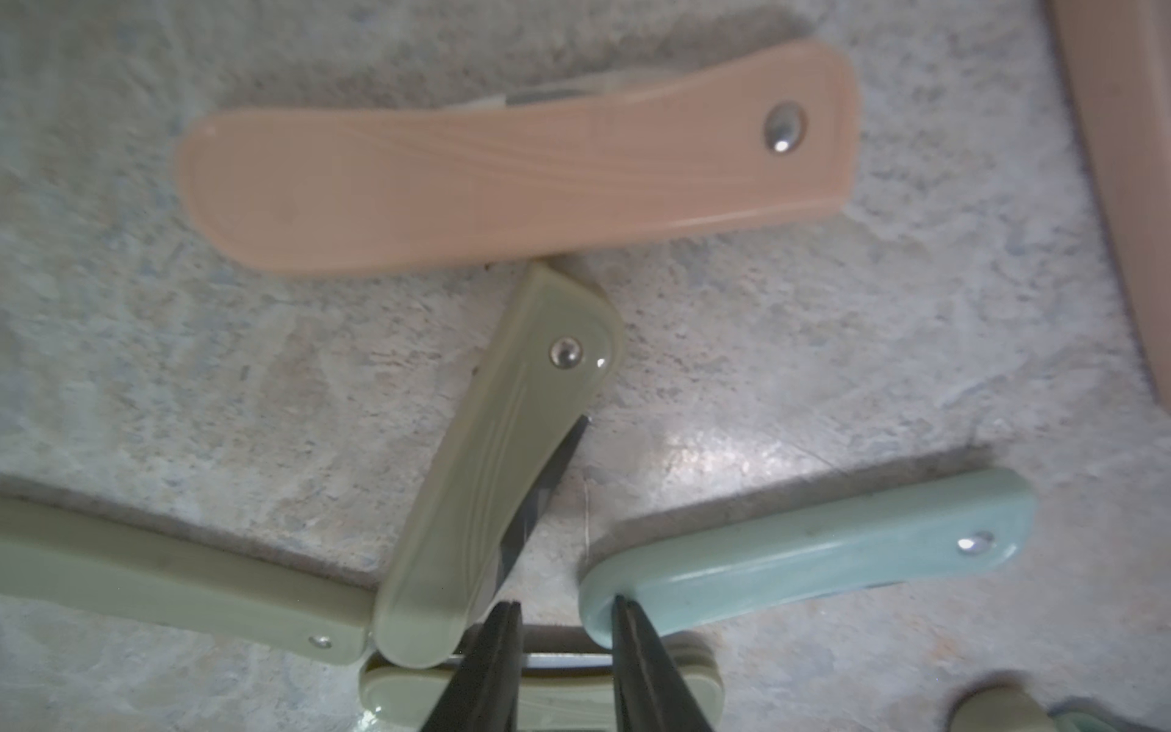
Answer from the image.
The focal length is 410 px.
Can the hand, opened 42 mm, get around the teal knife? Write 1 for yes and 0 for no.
1

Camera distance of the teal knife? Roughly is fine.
89 mm

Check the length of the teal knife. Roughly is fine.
99 mm

